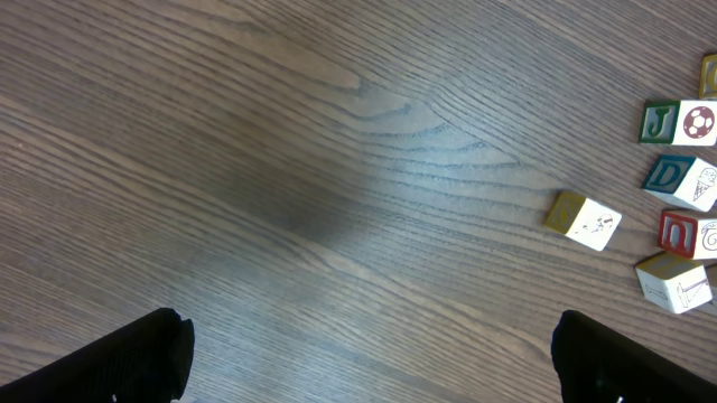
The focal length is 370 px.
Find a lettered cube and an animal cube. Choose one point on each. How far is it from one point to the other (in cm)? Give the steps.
Lettered cube: pixel (688, 227), depth ≈ 26.4 cm
Animal cube: pixel (580, 218), depth ≈ 25.1 cm
Offset across the image ≈ 8.8 cm
Depth offset = 26.4 − 25.1 = 1.3 cm
Total distance = √(offset across the image² + depth offset²) = √(8.8² + 1.3²) = 8.9 cm
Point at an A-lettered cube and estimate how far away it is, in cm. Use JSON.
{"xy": [670, 274], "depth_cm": 26.7}
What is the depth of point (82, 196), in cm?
25.9
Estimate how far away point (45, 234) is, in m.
0.263
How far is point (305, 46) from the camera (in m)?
0.249
